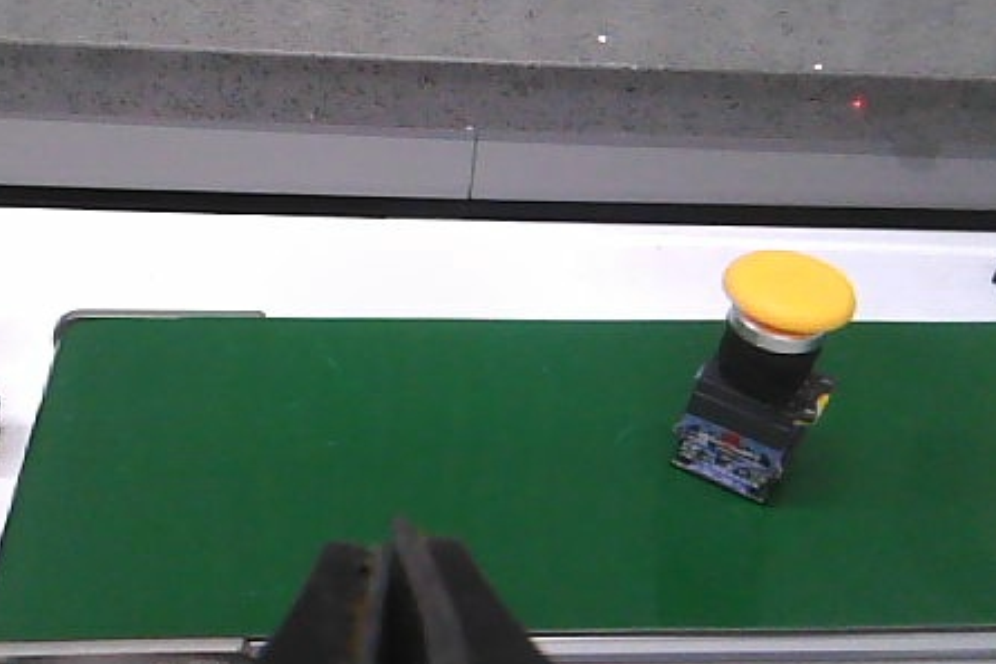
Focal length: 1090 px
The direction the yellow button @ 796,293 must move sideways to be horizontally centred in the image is left.
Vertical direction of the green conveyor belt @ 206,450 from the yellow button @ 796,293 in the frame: down
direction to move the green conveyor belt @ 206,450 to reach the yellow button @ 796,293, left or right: right
